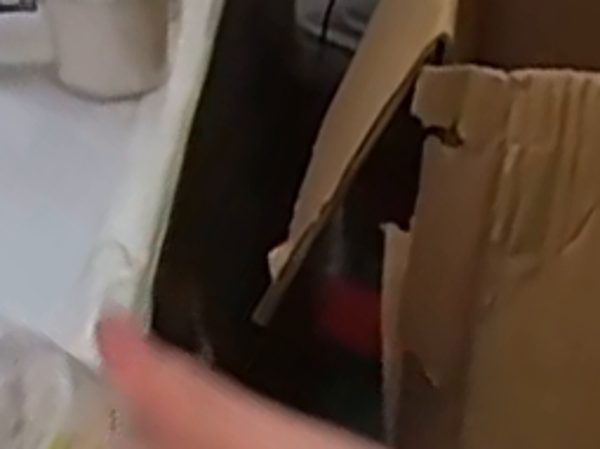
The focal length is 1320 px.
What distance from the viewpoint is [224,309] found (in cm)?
106.4

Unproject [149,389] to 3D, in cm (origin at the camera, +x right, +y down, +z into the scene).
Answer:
(-3.5, 3.8, 31.5)

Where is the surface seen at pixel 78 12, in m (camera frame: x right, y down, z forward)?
(-0.100, -0.096, 0.617)

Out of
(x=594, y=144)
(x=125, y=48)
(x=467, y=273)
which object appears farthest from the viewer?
(x=125, y=48)

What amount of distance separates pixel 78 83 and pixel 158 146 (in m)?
0.056

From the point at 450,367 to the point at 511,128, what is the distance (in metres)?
0.136

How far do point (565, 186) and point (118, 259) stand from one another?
182mm

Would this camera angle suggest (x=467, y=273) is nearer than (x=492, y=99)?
No

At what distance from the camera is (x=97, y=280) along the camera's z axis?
0.529 metres

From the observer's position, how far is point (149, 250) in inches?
21.93

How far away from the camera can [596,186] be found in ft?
1.644

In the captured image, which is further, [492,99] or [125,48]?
[125,48]

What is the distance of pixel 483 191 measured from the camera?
52.6 centimetres

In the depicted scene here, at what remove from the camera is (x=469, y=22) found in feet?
3.454

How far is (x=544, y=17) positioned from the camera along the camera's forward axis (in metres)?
1.041

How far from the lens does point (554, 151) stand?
0.491 m

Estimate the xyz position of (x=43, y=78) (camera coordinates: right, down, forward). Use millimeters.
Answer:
(-122, -70, 650)

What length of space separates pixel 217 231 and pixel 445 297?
0.523 metres

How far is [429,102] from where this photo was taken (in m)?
0.517

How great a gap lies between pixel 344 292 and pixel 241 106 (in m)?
0.366

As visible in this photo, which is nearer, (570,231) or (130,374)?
(130,374)

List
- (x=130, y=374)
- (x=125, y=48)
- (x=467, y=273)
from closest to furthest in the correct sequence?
(x=130, y=374) → (x=467, y=273) → (x=125, y=48)

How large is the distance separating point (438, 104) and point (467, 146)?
0.021 metres
